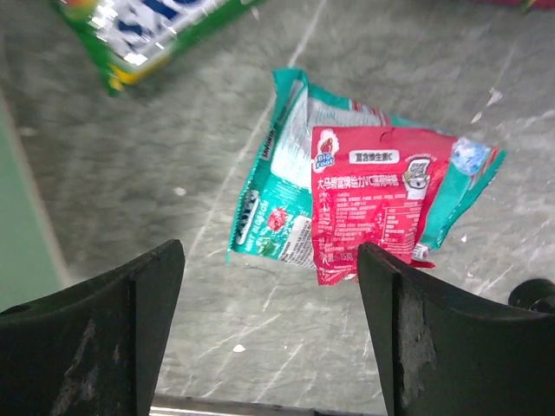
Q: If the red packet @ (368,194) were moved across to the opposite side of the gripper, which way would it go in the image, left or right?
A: left
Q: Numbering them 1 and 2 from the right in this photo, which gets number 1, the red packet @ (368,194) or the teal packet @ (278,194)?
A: the red packet
